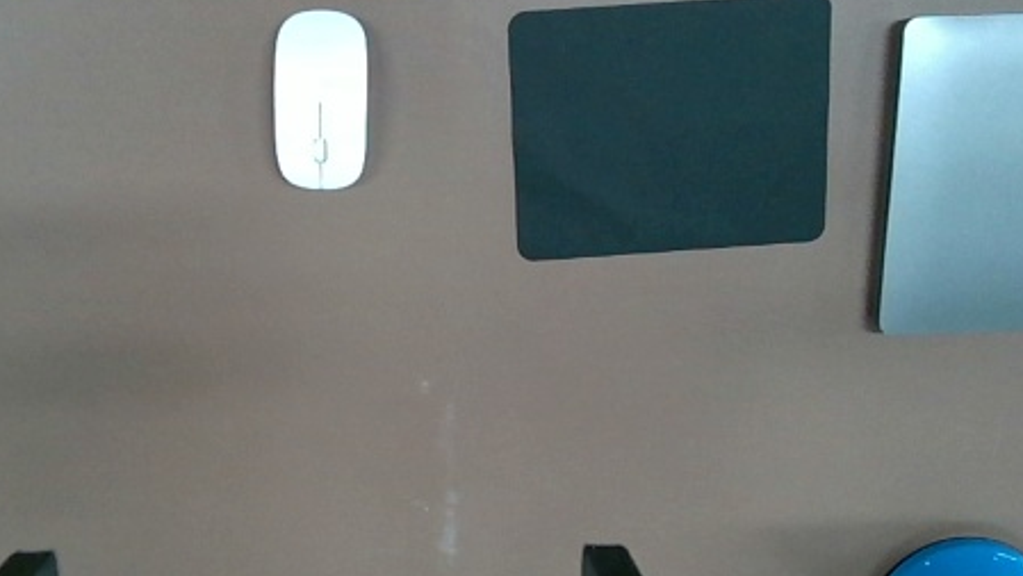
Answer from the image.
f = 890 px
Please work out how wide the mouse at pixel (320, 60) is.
Around 0.058 meters across.
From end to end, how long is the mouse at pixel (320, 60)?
Best guess, 0.114 meters.
